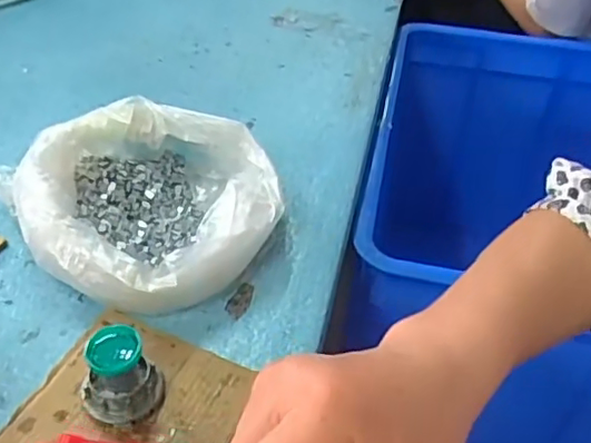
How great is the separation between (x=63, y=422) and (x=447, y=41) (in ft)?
2.321

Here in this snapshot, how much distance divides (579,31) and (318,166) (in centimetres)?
69.8

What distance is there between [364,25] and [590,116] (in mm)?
368

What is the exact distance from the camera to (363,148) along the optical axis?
0.619m

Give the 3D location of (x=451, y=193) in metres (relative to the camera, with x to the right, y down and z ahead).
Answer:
(0.253, -0.046, 1.036)

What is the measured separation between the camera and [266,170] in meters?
0.508

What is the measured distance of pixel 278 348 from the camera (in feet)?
1.408

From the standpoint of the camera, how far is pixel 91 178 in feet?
1.673

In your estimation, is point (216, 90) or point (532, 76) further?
point (532, 76)

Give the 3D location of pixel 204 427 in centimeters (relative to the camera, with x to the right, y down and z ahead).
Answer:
(-5.4, 12.3, 37.7)

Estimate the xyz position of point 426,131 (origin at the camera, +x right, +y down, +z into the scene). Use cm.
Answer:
(19.8, -13.5, 95.9)

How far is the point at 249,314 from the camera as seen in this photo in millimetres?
448

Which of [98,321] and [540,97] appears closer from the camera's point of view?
[98,321]

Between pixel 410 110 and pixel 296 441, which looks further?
pixel 410 110

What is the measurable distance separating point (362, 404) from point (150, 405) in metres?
0.188

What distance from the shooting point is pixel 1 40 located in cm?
73.6

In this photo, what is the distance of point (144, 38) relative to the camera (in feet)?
2.502

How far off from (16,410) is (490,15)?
47.76 inches

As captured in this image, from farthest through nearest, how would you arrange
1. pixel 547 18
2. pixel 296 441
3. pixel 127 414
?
pixel 547 18
pixel 127 414
pixel 296 441

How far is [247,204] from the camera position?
474 mm

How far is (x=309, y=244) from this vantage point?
1.654 ft

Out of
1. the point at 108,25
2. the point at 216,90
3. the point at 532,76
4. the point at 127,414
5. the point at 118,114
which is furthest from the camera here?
the point at 532,76

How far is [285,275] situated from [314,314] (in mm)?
43
